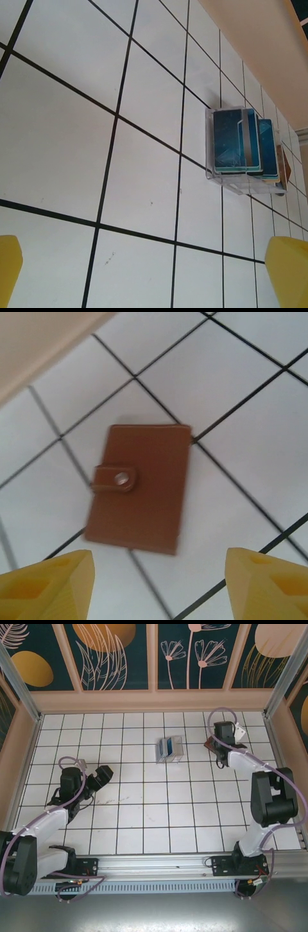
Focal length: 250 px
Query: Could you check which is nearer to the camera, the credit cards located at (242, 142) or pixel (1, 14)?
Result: pixel (1, 14)
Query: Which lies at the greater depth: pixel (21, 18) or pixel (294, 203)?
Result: pixel (294, 203)
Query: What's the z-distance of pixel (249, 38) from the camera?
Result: 53.8 cm
